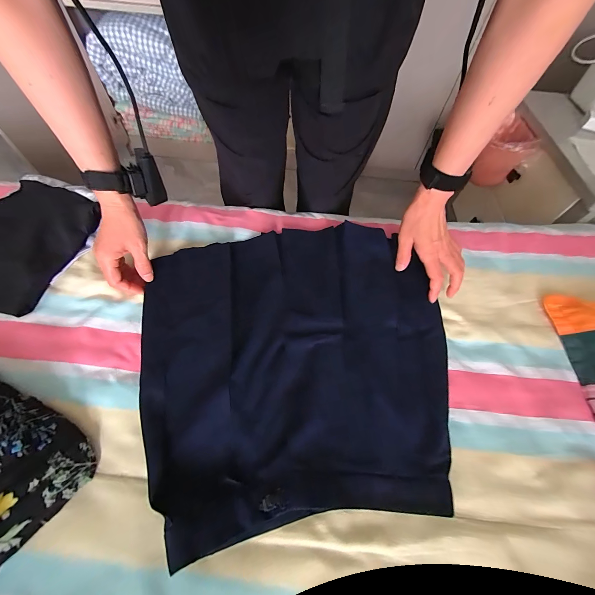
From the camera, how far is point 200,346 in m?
0.361

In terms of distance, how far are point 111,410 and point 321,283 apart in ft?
1.103

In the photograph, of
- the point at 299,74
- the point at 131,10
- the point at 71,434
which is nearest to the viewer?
the point at 71,434

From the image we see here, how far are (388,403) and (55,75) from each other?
0.518m

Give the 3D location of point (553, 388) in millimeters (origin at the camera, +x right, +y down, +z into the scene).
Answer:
(367, 130, 375)

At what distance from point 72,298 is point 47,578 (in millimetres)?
321

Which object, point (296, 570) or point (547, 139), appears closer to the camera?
point (296, 570)

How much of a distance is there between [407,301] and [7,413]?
51.9 centimetres

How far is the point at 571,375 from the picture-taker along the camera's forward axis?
1.266 ft

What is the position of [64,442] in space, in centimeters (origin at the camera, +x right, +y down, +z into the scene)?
(-26.4, 16.4, 29.6)

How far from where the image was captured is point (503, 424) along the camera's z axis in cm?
34.9

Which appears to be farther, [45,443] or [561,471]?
[561,471]

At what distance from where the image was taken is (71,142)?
305 millimetres

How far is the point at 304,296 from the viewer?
420mm

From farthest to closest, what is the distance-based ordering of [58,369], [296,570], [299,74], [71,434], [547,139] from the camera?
[547,139] → [299,74] → [58,369] → [71,434] → [296,570]

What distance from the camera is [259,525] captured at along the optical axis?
0.913ft

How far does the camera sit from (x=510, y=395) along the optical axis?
366 millimetres

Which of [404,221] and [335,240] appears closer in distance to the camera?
[404,221]

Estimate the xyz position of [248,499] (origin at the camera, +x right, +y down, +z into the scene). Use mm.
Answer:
(-55, 223, 289)

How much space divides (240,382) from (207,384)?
0.140ft

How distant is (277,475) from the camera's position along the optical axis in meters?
0.301

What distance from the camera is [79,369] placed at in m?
0.349

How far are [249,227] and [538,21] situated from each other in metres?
0.414
